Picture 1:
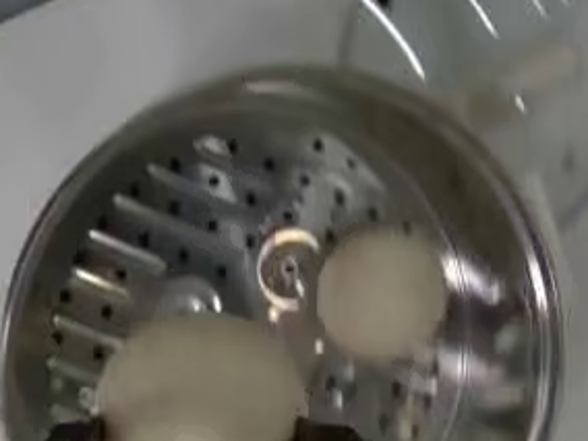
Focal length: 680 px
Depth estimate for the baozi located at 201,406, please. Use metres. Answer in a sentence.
That's 0.217 meters.
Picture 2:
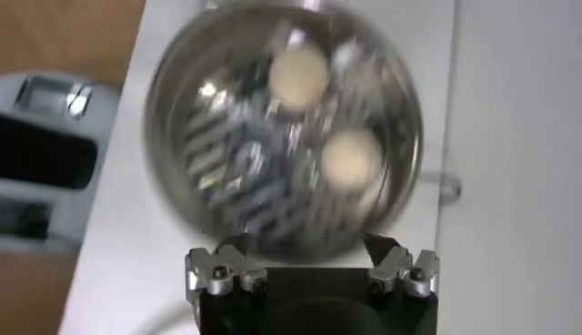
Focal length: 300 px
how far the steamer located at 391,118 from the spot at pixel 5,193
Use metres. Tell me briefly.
Somewhere around 1.088 meters.
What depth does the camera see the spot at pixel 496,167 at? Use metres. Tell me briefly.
Depth: 0.515 meters.
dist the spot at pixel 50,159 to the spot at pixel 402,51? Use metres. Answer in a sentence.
It's about 0.942 meters.
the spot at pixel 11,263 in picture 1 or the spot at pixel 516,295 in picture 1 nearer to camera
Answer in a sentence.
The spot at pixel 516,295 in picture 1 is in front.
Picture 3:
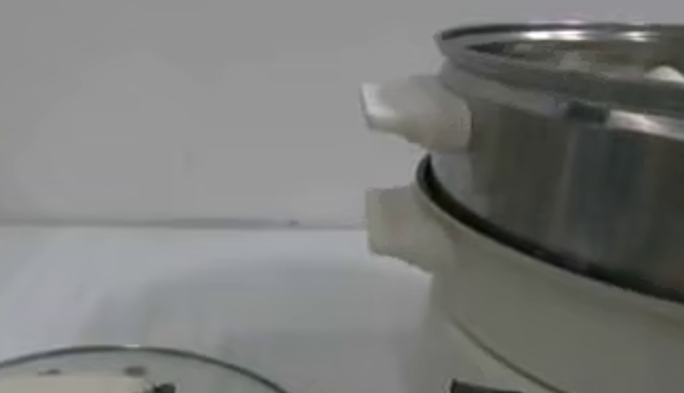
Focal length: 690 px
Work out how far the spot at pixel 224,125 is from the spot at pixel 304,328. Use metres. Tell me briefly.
Approximately 0.241 meters.
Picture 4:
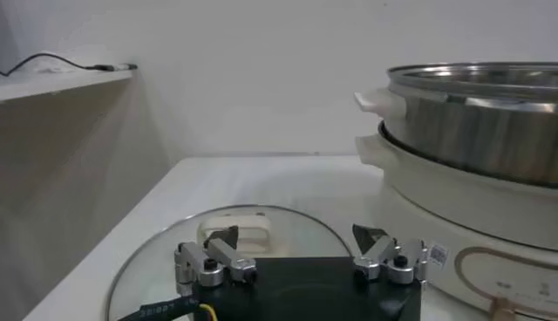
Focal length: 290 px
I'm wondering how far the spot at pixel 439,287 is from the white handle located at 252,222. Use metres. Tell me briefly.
Around 0.211 meters.
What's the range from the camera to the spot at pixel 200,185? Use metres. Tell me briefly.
Roughly 0.561 meters.
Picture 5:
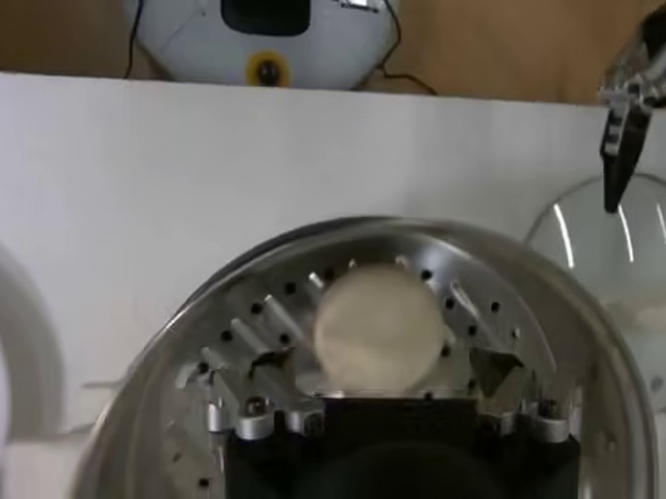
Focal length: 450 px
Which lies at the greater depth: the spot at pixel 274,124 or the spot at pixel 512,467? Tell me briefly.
Probably the spot at pixel 274,124.
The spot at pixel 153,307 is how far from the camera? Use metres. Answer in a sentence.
The spot at pixel 153,307 sits about 0.401 meters away.
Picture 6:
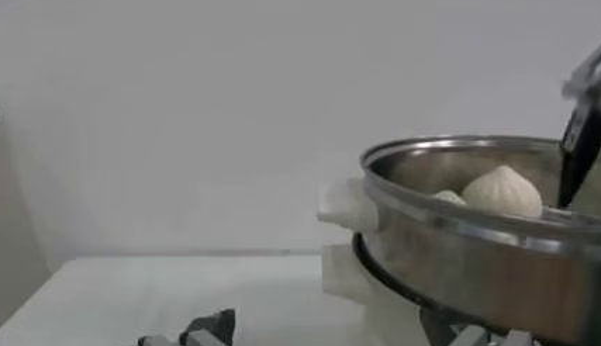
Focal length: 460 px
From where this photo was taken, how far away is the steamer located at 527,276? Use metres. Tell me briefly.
0.250 meters, roughly.
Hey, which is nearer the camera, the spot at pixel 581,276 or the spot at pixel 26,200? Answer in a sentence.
It looks like the spot at pixel 581,276 is nearer.
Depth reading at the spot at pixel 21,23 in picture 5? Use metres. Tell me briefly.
0.991 meters from the camera.
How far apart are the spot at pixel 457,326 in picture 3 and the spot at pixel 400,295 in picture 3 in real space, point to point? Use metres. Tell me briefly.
About 0.228 meters, straight-line.
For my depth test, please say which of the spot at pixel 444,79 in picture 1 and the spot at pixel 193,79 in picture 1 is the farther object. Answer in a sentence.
The spot at pixel 444,79 in picture 1 lies farther out.
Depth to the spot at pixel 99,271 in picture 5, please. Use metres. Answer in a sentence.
It's roughly 0.392 meters from the lens.
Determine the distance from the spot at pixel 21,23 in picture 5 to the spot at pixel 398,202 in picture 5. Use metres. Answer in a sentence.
I'd say 1.012 meters.
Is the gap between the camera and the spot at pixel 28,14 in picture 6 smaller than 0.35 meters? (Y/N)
N.
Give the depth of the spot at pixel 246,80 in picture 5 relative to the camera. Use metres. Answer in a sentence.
It's roughly 0.889 meters from the lens.
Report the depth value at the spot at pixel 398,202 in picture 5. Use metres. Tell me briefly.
Maybe 0.432 meters.
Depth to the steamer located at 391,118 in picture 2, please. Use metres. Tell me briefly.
Close to 0.356 meters.
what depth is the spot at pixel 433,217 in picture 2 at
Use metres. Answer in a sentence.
The depth is 0.554 meters.
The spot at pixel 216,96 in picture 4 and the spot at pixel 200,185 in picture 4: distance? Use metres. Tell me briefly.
Just about 0.218 meters.
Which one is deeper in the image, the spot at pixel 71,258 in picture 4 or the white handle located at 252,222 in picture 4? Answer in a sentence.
The spot at pixel 71,258 in picture 4 is more distant.
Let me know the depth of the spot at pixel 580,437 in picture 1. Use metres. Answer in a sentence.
I'd say 0.669 meters.
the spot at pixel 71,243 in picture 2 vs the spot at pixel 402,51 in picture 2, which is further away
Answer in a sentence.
That's the spot at pixel 71,243 in picture 2.
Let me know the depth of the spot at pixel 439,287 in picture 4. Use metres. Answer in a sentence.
Its depth is about 0.297 meters.
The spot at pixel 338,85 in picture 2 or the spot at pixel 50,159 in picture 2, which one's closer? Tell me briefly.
Looks like the spot at pixel 338,85 in picture 2.
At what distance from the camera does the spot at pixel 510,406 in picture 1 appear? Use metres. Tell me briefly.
Estimated at 0.397 meters.
